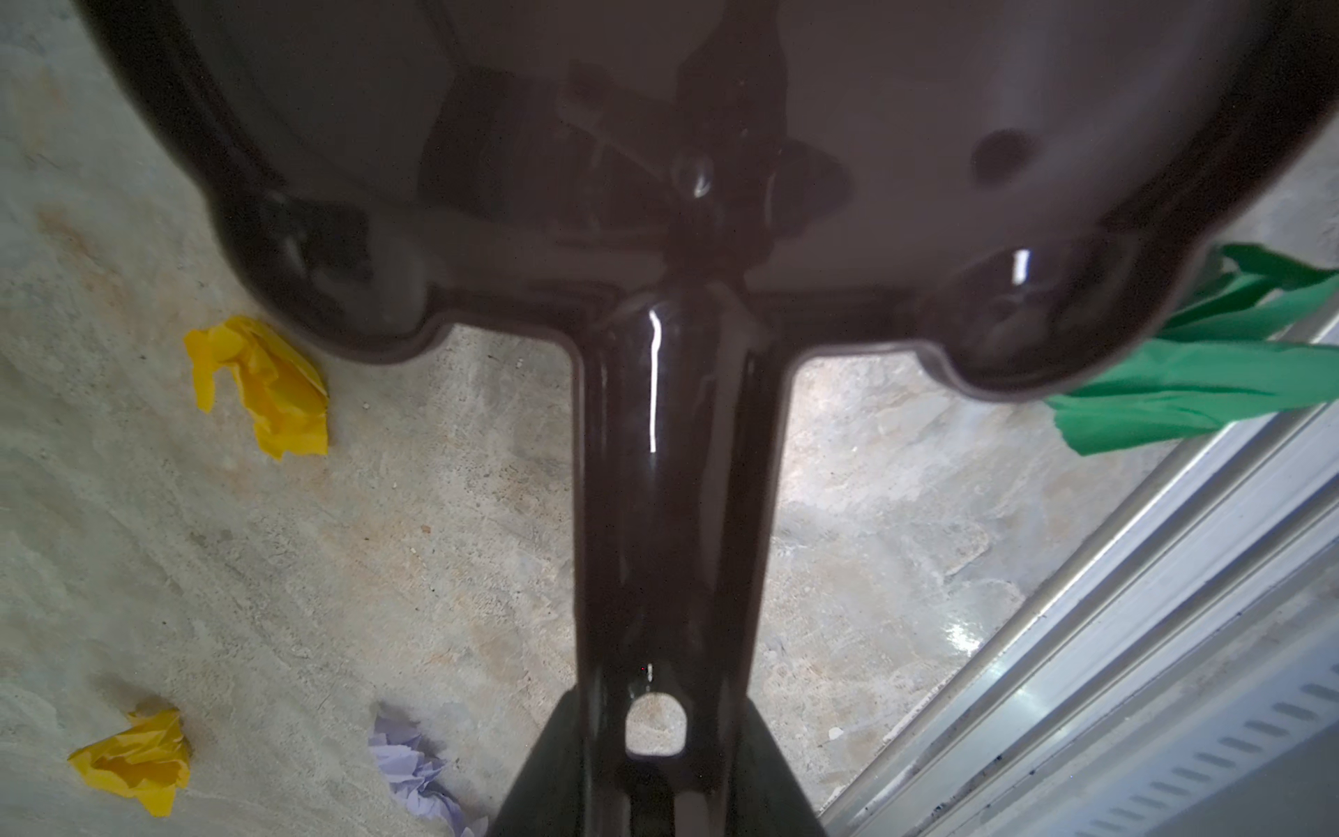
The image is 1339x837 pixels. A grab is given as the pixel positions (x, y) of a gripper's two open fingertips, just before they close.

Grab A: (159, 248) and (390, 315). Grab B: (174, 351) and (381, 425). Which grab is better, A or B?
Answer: B

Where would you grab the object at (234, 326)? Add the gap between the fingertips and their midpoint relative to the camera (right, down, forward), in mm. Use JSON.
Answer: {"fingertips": [[220, 389], [353, 386]], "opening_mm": 44, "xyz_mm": [-110, -17, 142]}

